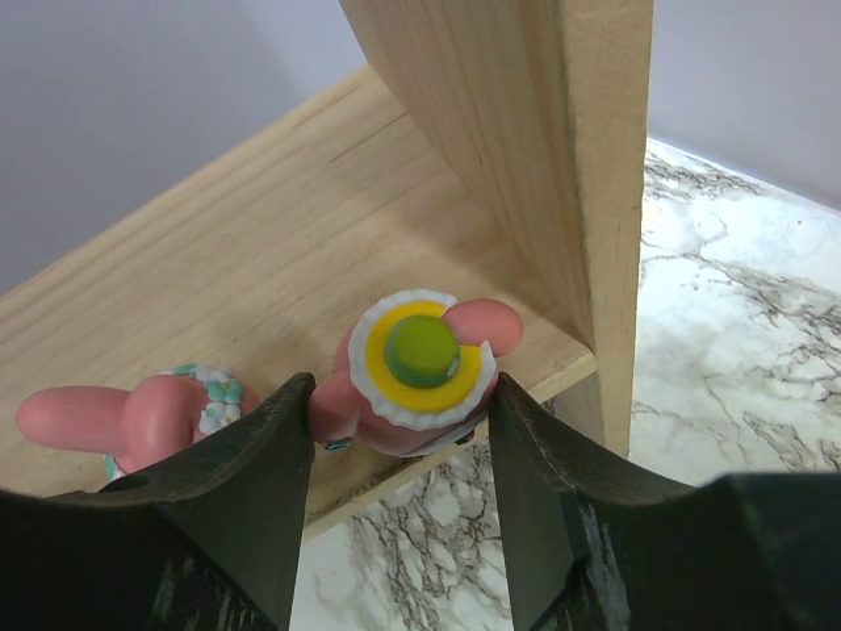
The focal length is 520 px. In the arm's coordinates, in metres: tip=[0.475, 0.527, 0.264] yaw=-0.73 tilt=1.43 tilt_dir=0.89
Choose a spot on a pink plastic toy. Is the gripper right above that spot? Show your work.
Pink plastic toy: pixel (410, 384)
Where the gripper would land: (402, 386)
Error right in the image ≈ 0.009 m
Error up in the image ≈ -0.010 m
Image right, in the arm's axes = (cos(yaw), sin(yaw)) = (cos(-0.73), sin(-0.73)) = (0.745, -0.667)
Image up, in the arm's axes = (-sin(yaw), cos(yaw)) = (0.667, 0.745)
Move = error right × image right + error up × image up = 0.009 × (0.745, -0.667) + (-0.010) × (0.667, 0.745) = (0.000, -0.013) m
Target = tip + move = (0.475, 0.527) + (0.000, -0.013) = (0.475, 0.514) m
Length of the move = √(0.000² + (-0.013)²) = 0.013 m
Lined up (within 0.02 m)? 0.013 < 0.02, so yes
